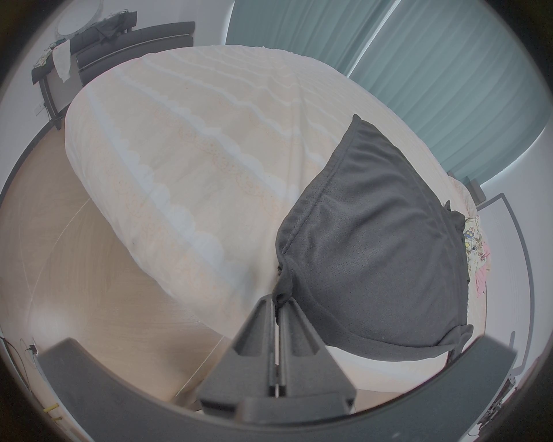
The distance separating the surface at (312, 158) and the surface at (168, 307) is roughly 56 cm.
In camera coordinates, the surface at (393, 231) has a depth of 15 cm.
The surface at (393, 231) and the surface at (323, 180) are 11 cm apart.
The image puts the surface at (168, 307) at a depth of 37 cm.
The surface at (214, 170) lies at roughly 12 cm from the camera.
Along the camera's viewing axis, the surface at (317, 145) is 18 cm out.
For the surface at (243, 150) versus the surface at (312, 158), closer to the camera is the surface at (243, 150).
The surface at (323, 180) has a depth from the camera of 15 cm.
